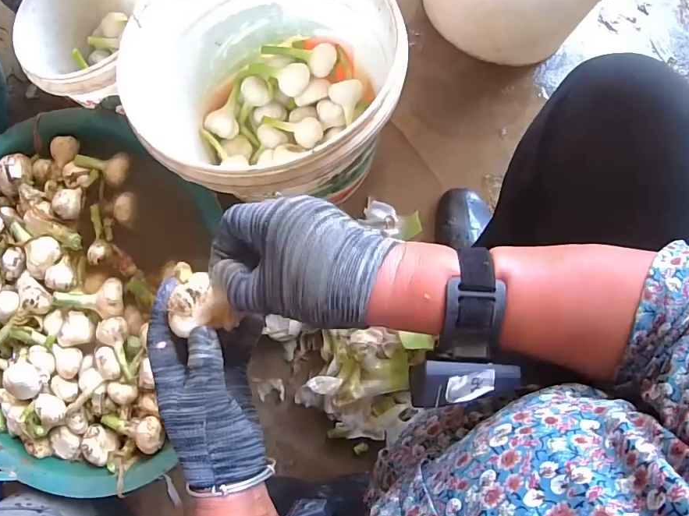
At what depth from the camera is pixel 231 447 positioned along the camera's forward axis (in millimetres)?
300

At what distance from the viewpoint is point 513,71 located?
69.0 cm

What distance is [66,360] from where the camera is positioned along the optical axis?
554 mm

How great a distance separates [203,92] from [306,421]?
50.8 centimetres

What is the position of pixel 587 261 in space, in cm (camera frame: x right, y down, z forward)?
(15.0, 0.0, 26.9)

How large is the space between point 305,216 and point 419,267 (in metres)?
0.07

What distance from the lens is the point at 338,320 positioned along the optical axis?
11.32 inches

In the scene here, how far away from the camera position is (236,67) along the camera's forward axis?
656mm

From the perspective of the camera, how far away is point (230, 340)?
1.225 ft

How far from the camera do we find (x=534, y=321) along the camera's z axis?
0.27 metres

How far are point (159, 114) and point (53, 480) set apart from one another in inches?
20.44

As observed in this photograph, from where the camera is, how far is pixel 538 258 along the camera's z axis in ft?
0.91

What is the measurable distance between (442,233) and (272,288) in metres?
0.44

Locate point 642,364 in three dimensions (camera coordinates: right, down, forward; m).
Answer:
(0.183, 0.062, 0.247)

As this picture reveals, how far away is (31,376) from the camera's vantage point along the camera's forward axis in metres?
0.52

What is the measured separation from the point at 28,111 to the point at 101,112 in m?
0.35

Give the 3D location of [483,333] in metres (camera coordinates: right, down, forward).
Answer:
(0.083, 0.044, 0.275)
